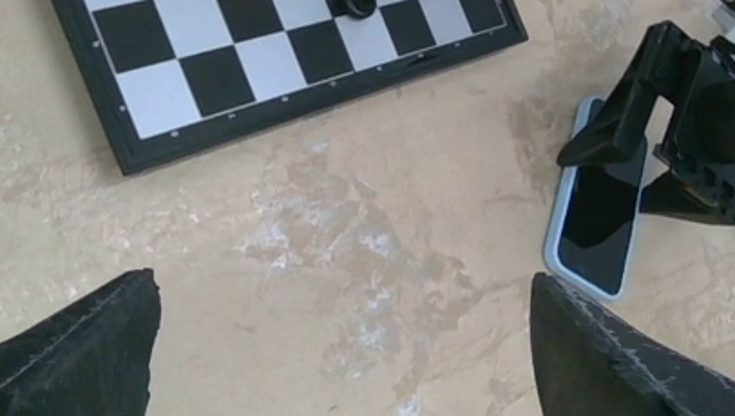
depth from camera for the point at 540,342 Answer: 14.0 cm
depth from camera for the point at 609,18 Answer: 65.3 cm
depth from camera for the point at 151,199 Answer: 41.8 cm
